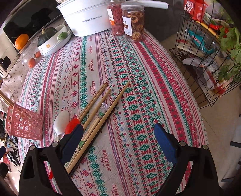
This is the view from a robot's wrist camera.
1. From the camera, how far is the red spoon at (72, 125)? Report lengths in m. A rough figure will do. Number only.
0.15
2. Which is the more faraway one, the point at (152, 74) or the point at (127, 170)?
point at (152, 74)
3. Find the depth of the point at (148, 34). Report lengths in m. A rough figure will do. Number only.
0.24
4. Distance of the point at (80, 112) from the lens? Report lengths in m. A rough figure will do. Number only.
0.17
5. Depth check: which is nearer the camera, the point at (140, 82) or the point at (181, 112)?
point at (181, 112)
6. camera to the point at (52, 53) distance pls
Report lengths in m. A rough figure will do. Number only.
0.27
7. Based on this photo, what's the distance between the red spoon at (72, 125) and the point at (181, 112)? Report lengths in m. A rough figure will do. Number only.
0.20
